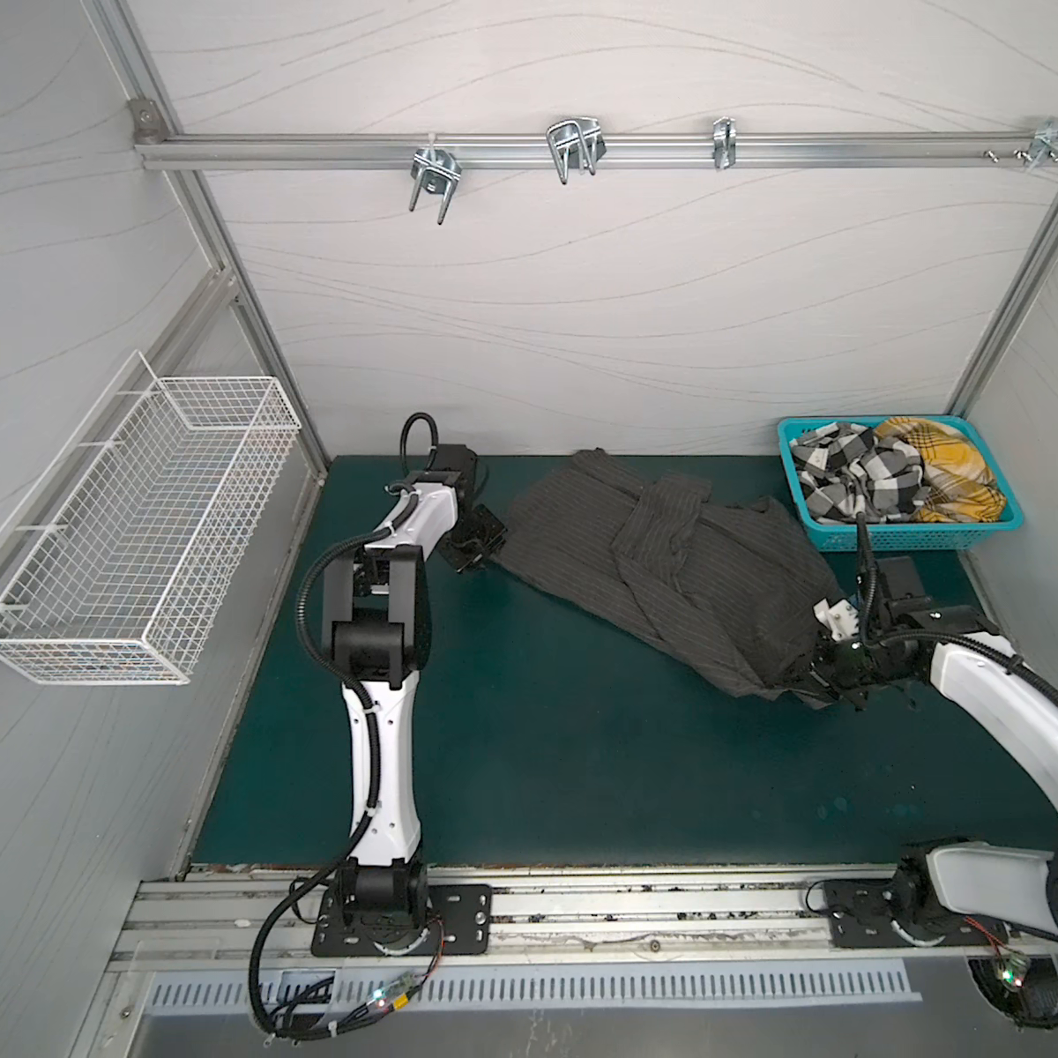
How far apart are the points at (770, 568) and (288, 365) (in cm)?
88.7
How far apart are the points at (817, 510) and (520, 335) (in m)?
0.581
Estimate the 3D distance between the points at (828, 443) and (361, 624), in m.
0.848
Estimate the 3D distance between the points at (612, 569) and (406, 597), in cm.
49.6
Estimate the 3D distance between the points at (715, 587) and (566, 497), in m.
0.324
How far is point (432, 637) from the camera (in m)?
0.686
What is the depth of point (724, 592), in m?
1.045
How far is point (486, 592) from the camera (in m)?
1.094
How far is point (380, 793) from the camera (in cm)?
63.8
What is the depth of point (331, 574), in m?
0.628
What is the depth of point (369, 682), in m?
0.632
